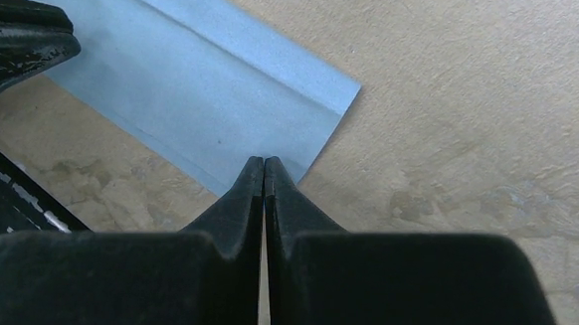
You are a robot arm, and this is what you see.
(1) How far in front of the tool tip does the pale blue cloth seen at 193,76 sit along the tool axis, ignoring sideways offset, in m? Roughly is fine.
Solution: around 0.03m
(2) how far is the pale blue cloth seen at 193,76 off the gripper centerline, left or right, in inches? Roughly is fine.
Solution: 1in left
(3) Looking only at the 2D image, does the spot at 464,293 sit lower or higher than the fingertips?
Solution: lower
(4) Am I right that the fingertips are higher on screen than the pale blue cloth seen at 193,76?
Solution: no
